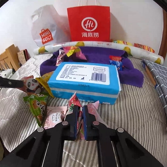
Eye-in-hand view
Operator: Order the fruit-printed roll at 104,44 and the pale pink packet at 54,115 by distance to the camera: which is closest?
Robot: The pale pink packet.
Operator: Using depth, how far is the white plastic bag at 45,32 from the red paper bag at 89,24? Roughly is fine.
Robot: Around 26 cm.
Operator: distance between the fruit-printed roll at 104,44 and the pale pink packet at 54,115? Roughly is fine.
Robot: Around 38 cm.
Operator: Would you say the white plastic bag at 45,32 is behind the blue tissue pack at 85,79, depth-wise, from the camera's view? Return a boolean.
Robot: True
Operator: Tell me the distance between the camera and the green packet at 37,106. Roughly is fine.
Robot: Around 14 cm.
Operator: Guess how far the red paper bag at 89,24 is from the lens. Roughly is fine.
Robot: Around 34 cm.
